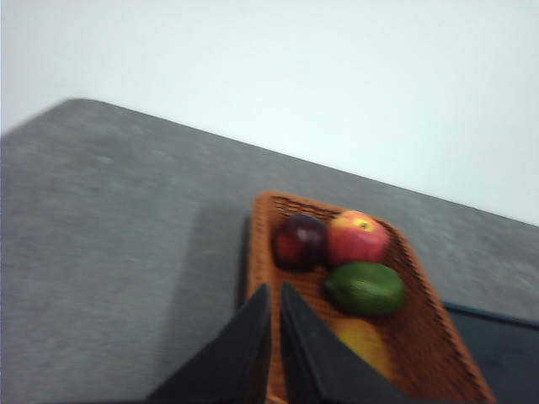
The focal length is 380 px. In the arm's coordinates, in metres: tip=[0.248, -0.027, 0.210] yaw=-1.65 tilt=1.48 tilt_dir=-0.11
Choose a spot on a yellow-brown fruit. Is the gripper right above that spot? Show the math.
Yellow-brown fruit: pixel (364, 340)
Spot straight below the gripper: below the image
Offset right in the image ~ 0.112 m
Offset up in the image ~ 0.133 m
Image right, in the arm's axes = (cos(yaw), sin(yaw)) = (cos(-1.65), sin(-1.65)) = (-0.079, -0.997)
Image up, in the arm's axes = (-sin(yaw), cos(yaw)) = (0.997, -0.079)
Move = offset right * image right + offset up * image up = 0.112 * (-0.079, -0.997) + 0.133 * (0.997, -0.079) = (0.124, -0.122) m
Target = tip + move = (0.248, -0.027) + (0.124, -0.122) = (0.372, -0.149) m
Distance to move = sqrt(0.124**2 + (-0.122)**2) = 0.174 m
Lined up (within 0.02 m)? 0.174 >= 0.02, so no
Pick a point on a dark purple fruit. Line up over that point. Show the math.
Dark purple fruit: pixel (298, 242)
Spot straight below the gripper: below the image
Offset right in the image ~ 0.061 m
Offset up in the image ~ 0.249 m
Image right, in the arm's axes = (cos(yaw), sin(yaw)) = (cos(-1.65), sin(-1.65)) = (-0.079, -0.997)
Image up, in the arm's axes = (-sin(yaw), cos(yaw)) = (0.997, -0.079)
Move = offset right * image right + offset up * image up = 0.061 * (-0.079, -0.997) + 0.249 * (0.997, -0.079) = (0.243, -0.080) m
Target = tip + move = (0.248, -0.027) + (0.243, -0.080) = (0.491, -0.107) m
Distance to move = sqrt(0.243**2 + (-0.080)**2) = 0.256 m
Lined up before moving (within 0.02 m)? 0.256 >= 0.02, so no
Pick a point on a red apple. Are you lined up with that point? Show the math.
Red apple: pixel (359, 237)
Spot straight below the gripper: below the image
Offset right in the image ~ 0.126 m
Offset up in the image ~ 0.262 m
Image right, in the arm's axes = (cos(yaw), sin(yaw)) = (cos(-1.65), sin(-1.65)) = (-0.079, -0.997)
Image up, in the arm's axes = (-sin(yaw), cos(yaw)) = (0.997, -0.079)
Move = offset right * image right + offset up * image up = 0.126 * (-0.079, -0.997) + 0.262 * (0.997, -0.079) = (0.251, -0.146) m
Target = tip + move = (0.248, -0.027) + (0.251, -0.146) = (0.499, -0.173) m
Distance to move = sqrt(0.251**2 + (-0.146)**2) = 0.290 m
Lined up (within 0.02 m)? 0.290 >= 0.02, so no
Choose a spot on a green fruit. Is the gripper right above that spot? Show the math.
Green fruit: pixel (367, 288)
Spot straight below the gripper: below the image
Offset right in the image ~ 0.132 m
Offset up in the image ~ 0.205 m
Image right, in the arm's axes = (cos(yaw), sin(yaw)) = (cos(-1.65), sin(-1.65)) = (-0.079, -0.997)
Image up, in the arm's axes = (-sin(yaw), cos(yaw)) = (0.997, -0.079)
Move = offset right * image right + offset up * image up = 0.132 * (-0.079, -0.997) + 0.205 * (0.997, -0.079) = (0.194, -0.148) m
Target = tip + move = (0.248, -0.027) + (0.194, -0.148) = (0.442, -0.175) m
Distance to move = sqrt(0.194**2 + (-0.148)**2) = 0.244 m
Lined up (within 0.02 m)? 0.244 >= 0.02, so no
